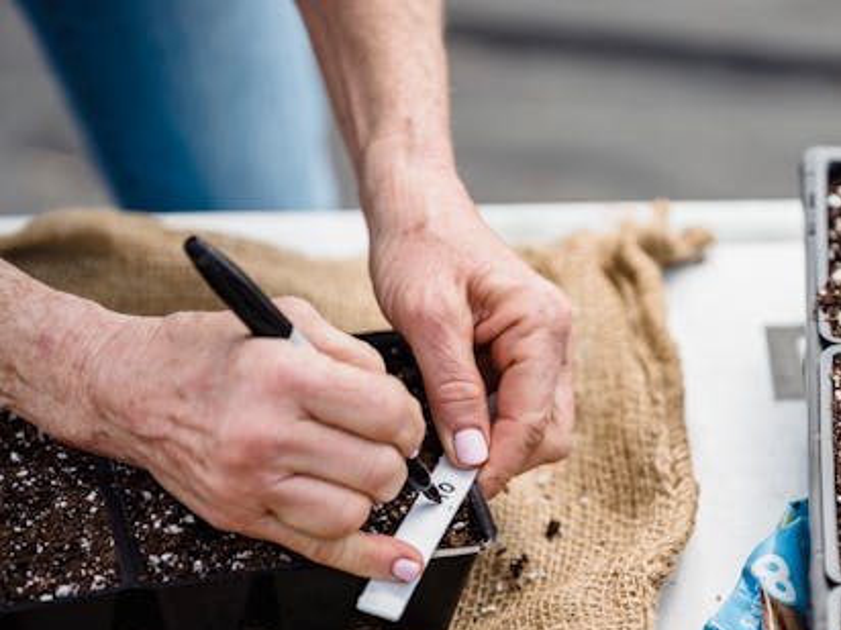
The camera's distance to the black marker pen at (266, 319) comes out to 0.754 meters.
Point (274, 518) sits 0.773 meters from the camera.
The distance between the lens and point (7, 590) is 0.777 meters.
Point (52, 533) has a depth from the camera of 0.795 meters.
The distance between the lens and point (88, 418) is 0.795 meters.
